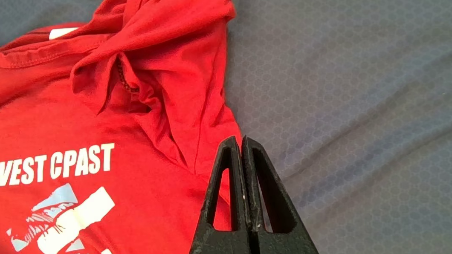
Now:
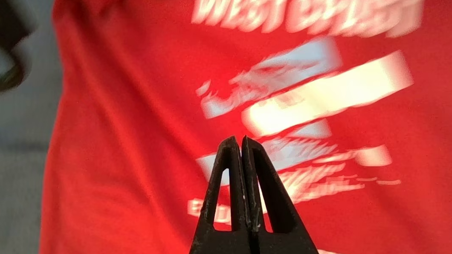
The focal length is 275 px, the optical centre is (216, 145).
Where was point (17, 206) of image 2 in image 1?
out of view
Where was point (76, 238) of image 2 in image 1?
out of view
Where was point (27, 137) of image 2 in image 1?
out of view
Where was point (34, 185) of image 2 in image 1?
out of view
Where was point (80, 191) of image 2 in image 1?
out of view
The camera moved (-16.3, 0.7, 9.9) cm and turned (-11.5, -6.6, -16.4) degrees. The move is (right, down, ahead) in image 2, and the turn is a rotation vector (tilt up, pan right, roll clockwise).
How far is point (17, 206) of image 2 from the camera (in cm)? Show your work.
Match in image 1: out of view, so can't triangulate
Estimated depth ≈ 32.1 cm
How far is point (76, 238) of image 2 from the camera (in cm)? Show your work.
Match in image 1: out of view, so can't triangulate
Estimated depth ≈ 29.3 cm
